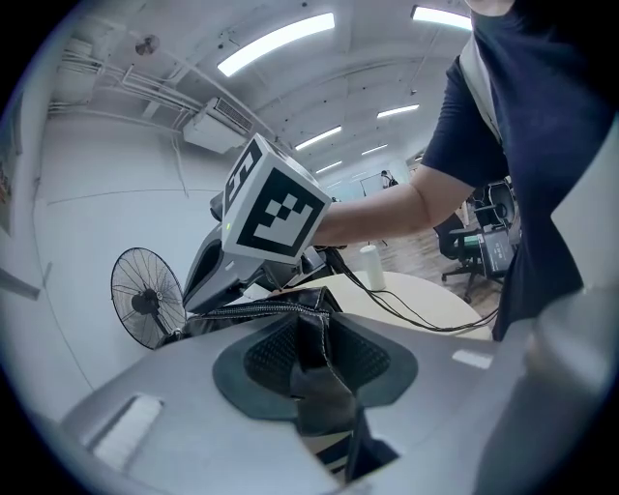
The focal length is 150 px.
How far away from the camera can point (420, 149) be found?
160.77 inches

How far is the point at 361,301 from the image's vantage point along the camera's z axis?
51.0 cm

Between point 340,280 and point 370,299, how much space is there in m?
0.236

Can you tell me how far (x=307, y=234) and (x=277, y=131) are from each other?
415.5 cm

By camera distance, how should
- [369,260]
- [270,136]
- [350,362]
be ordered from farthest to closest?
[270,136] → [369,260] → [350,362]

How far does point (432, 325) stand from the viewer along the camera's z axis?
28.0cm

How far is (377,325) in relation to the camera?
0.230 feet

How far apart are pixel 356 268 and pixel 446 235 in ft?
5.329

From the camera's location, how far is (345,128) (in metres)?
3.857

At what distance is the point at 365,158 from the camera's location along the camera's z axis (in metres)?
5.346

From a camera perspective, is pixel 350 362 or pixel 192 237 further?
pixel 192 237

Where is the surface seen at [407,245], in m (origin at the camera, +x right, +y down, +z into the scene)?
(1.865, 0.028, 2.527)

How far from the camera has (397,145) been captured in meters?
4.805

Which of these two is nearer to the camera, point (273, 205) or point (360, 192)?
point (273, 205)

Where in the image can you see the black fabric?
[324, 388]

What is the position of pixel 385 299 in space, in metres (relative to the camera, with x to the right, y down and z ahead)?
(0.261, 0.196, 0.463)

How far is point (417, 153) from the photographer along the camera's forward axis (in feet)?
13.860

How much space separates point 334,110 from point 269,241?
14.572 ft
